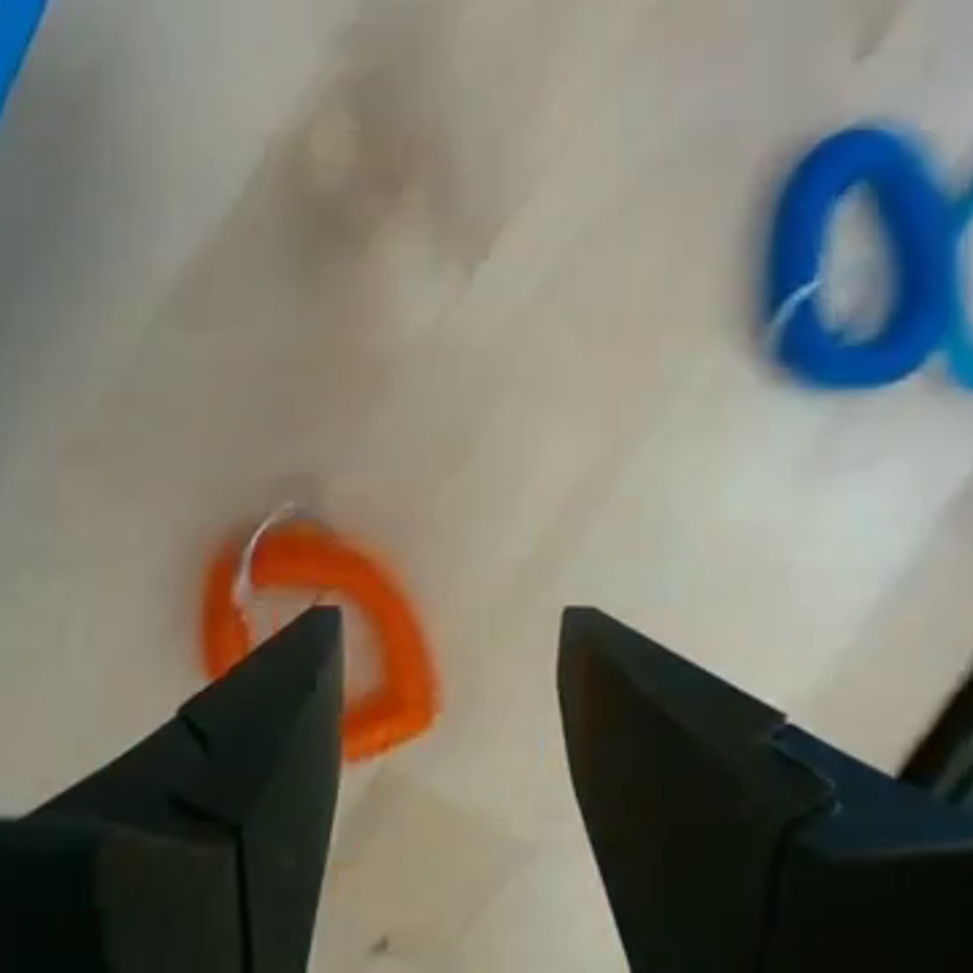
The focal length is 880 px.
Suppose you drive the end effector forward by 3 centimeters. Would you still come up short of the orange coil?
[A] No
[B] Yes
[B] Yes
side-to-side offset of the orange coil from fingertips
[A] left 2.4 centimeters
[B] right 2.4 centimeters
[A] left 2.4 centimeters
